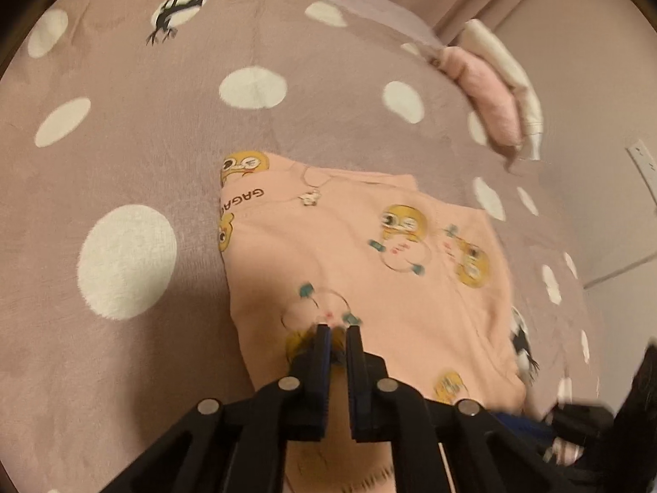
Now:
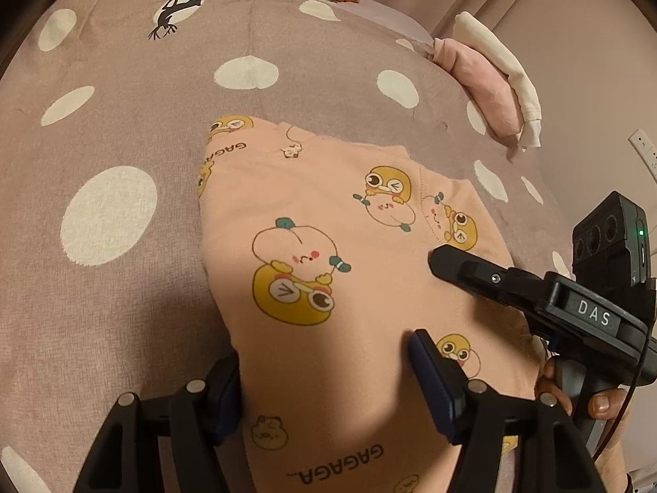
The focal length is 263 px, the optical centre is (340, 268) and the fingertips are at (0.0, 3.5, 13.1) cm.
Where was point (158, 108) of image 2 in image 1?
[163, 131]
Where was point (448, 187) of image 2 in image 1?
[460, 219]
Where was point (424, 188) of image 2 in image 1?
[437, 223]
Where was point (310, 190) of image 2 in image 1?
[330, 242]
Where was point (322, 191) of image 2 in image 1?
[341, 241]
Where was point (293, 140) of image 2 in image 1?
[310, 184]
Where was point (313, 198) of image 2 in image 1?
[333, 250]
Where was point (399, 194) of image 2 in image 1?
[414, 232]
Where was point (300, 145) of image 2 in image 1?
[317, 191]
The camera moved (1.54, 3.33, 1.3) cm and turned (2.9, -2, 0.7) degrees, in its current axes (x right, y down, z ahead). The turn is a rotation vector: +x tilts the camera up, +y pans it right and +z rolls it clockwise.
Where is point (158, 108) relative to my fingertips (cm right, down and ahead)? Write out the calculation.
Same point in image 1: (163, 131)
Lens distortion: too large to triangulate
Depth by eye ~ 14.4 cm
Right of the camera ~ -14.8 cm
Down from the camera ~ -13.0 cm
Offset = (right, down, depth) - fingertips = (-14.8, -13.0, 14.4) - (0.0, 3.5, 13.1) = (-14.8, -16.5, 1.3) cm
Would closing now pinch that exact spot? no
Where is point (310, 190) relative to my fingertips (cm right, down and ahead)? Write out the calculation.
Same point in image 1: (330, 242)
Lens distortion: small
Corrected for the turn = (330, 242) rotated by (-2.9, 2, -0.7) degrees = (339, 255)
Disparity in y = 255 - 190 = 65 px
Pixels from centre = 255 - 268 = -13 px
Depth = (focal length * move down - pixels from centre * move ahead) / disparity = (263 * 3.33 - (-13) * 1.3) / 65 = (875.79 - (-16.9)) / 65 = 892.69 / 65 = 13.7 cm
Right of the camera = (x - centre x) * depth / focal length = (310 - 340) * 13.7 / 263 = -1.6 cm
Down from the camera = (y - centre y) * depth / focal length = (190 - 268) * 13.7 / 263 = -4.1 cm
Offset = (right, down, depth) - fingertips = (-1.6, -4.1, 13.7) - (0.0, 3.5, 13.1) = (-1.6, -7.6, 0.6) cm
Would closing now pinch that exact spot? no
